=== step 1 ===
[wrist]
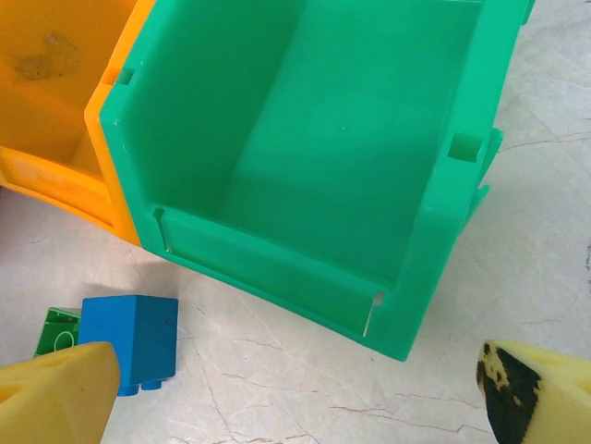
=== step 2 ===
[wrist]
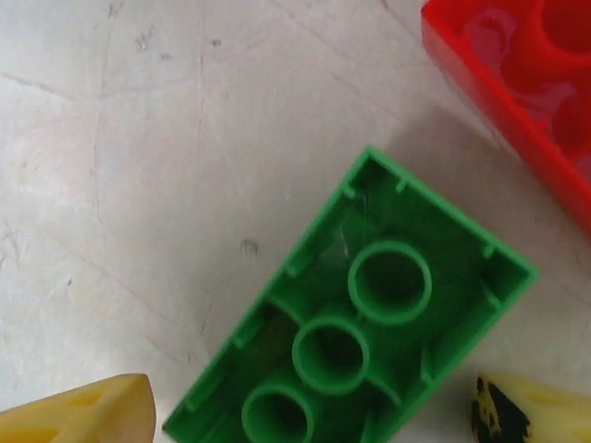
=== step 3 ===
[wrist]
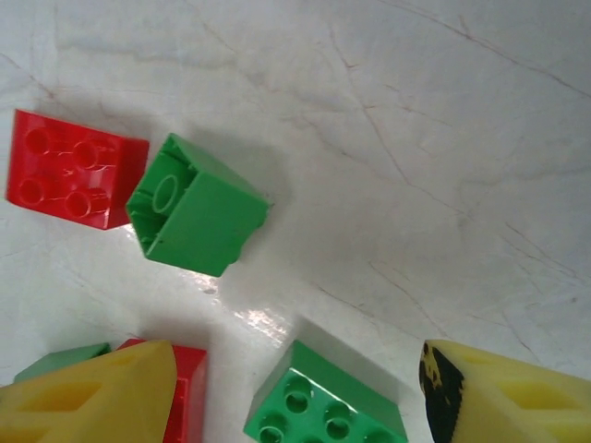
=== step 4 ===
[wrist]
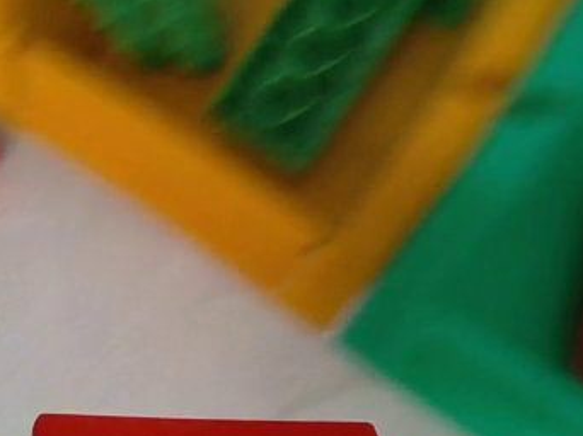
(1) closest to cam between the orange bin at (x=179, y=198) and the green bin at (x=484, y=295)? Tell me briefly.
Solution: Going with the orange bin.
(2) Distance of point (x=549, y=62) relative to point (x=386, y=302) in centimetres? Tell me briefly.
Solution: Approximately 6 centimeters.
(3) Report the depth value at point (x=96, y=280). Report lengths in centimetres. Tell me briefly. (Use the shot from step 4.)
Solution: Maybe 21 centimeters.
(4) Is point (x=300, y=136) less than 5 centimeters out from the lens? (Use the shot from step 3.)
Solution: Nope
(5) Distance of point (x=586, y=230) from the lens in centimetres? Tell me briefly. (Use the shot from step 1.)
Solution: Roughly 14 centimeters.
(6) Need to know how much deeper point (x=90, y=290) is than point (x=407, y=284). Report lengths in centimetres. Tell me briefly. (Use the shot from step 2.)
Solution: 3 centimeters farther.
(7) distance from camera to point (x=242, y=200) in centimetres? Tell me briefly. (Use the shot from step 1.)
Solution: Depth: 19 centimeters.
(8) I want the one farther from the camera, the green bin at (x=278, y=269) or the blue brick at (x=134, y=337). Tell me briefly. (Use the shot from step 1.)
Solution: Farther: the blue brick
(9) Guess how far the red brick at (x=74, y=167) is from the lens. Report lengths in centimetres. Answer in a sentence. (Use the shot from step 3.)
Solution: The depth is 12 centimeters.
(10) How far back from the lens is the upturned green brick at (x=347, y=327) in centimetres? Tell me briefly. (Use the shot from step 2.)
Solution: 8 centimeters from the camera.
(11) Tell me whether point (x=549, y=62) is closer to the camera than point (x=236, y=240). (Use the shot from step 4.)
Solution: Yep
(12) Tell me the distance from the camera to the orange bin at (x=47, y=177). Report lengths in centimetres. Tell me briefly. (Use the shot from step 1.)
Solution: About 18 centimeters.
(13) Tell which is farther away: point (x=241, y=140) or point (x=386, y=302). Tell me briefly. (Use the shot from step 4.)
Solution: point (x=241, y=140)
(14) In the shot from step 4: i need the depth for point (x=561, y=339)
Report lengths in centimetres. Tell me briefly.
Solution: 19 centimeters or so.
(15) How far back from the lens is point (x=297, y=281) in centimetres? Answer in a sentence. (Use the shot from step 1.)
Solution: It's roughly 13 centimeters from the lens.
